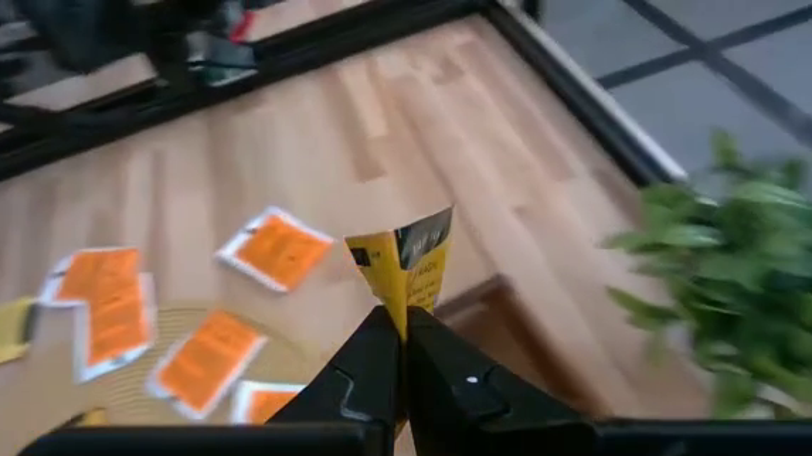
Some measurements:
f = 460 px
Where is the yellow packet at (x=398, y=255) relative to the orange-red packet at (x=197, y=373) in the image, left or right? right
camera-relative depth of the orange-red packet at (x=197, y=373) versus the yellow packet at (x=398, y=255): farther or closer? farther
In the image, going from the orange-red packet at (x=197, y=373) to the yellow packet at (x=398, y=255), is the direction up or down? up
Is the orange-red packet at (x=197, y=373) too wide to fit in the gripper, which opens to 4 cm? yep
